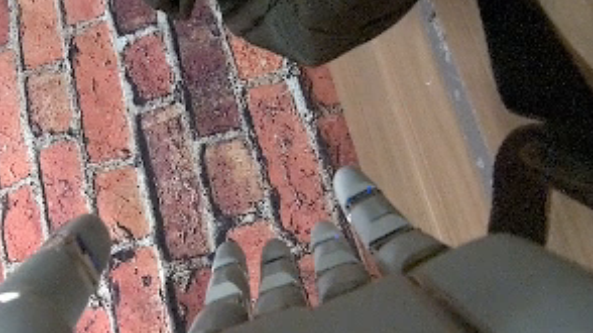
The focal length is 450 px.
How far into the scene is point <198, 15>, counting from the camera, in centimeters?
approx. 58.8 cm
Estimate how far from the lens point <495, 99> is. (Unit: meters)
approx. 0.239 m
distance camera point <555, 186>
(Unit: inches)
approx. 5.6 in
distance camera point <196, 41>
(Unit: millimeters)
approx. 575 mm
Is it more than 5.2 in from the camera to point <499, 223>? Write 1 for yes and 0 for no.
1
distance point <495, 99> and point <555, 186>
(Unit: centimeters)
approx. 10.6 cm
